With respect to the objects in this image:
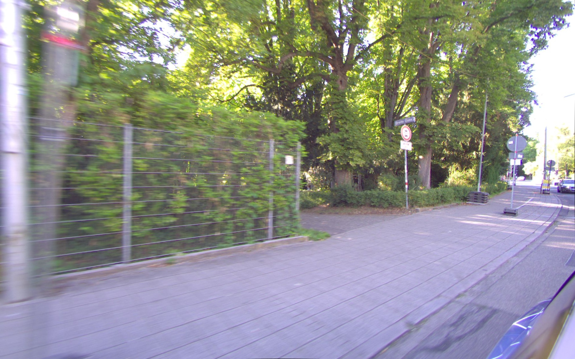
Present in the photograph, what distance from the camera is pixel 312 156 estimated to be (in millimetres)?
17973

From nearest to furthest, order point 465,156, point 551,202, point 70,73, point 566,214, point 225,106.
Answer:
1. point 70,73
2. point 225,106
3. point 566,214
4. point 551,202
5. point 465,156

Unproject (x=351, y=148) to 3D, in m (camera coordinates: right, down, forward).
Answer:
(3.24, -1.25, 14.16)

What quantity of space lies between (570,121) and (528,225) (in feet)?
278

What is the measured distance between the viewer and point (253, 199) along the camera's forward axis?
18.7ft

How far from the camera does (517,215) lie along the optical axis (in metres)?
10.5

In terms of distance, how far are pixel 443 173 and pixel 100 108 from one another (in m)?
24.4

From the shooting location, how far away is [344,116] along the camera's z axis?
14530 mm

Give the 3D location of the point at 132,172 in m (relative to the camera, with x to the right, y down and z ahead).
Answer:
(-2.19, -0.04, 4.31)

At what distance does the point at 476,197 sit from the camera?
14691 millimetres

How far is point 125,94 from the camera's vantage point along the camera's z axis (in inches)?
160

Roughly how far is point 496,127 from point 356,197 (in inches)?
439

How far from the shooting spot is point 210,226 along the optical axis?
8.92m

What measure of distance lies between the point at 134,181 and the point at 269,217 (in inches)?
105

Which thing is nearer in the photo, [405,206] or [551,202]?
[405,206]

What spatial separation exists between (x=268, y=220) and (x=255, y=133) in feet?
6.16

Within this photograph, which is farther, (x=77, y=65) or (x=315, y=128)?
(x=315, y=128)

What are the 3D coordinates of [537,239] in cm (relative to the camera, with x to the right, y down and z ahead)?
(609, 148, 714)

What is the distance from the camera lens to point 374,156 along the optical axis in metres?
14.8

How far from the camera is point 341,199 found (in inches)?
532

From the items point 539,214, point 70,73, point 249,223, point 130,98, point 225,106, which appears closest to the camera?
point 70,73

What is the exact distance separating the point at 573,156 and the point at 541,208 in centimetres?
7634

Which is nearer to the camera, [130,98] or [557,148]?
[130,98]
